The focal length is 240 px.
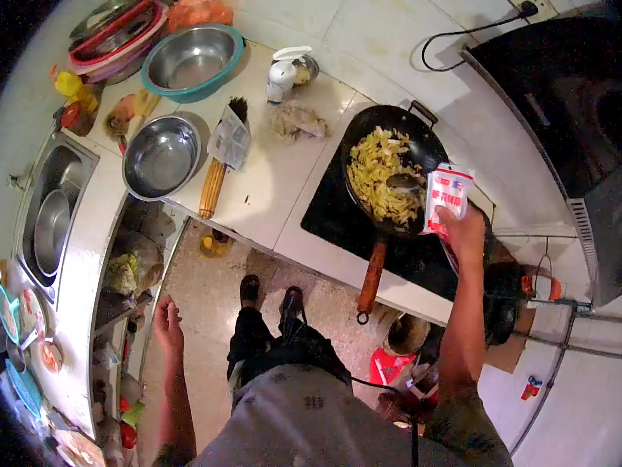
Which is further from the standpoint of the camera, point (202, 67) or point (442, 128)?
point (442, 128)

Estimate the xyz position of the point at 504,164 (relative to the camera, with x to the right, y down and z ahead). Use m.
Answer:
(0.720, -0.274, 0.659)

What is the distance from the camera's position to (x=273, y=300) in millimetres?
1387

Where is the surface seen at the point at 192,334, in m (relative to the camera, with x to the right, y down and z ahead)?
(-0.773, 0.630, 1.301)

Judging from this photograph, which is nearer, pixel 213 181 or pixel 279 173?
pixel 213 181

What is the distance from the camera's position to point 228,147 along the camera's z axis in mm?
523

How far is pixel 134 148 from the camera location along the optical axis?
19.80 inches

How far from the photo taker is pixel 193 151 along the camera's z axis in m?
0.555

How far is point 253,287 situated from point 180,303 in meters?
0.484

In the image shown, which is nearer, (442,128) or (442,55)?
(442,55)

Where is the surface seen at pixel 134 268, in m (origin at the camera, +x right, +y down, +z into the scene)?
(-0.770, 0.139, 0.819)

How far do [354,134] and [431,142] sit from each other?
0.239 metres

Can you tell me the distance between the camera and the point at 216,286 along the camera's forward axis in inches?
50.21

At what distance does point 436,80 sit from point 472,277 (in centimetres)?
54.9

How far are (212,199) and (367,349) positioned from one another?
4.827 feet

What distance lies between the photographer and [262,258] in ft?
4.495

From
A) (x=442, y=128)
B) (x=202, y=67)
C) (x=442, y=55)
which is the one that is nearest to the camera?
(x=442, y=55)

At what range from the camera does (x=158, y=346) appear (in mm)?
395

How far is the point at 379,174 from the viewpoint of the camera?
2.003 ft

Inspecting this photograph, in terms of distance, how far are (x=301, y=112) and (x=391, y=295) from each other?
2.011 ft

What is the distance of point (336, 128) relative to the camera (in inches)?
25.94

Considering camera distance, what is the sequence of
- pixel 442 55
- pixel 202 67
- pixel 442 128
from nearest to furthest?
1. pixel 442 55
2. pixel 202 67
3. pixel 442 128

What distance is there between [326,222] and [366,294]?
23.4cm
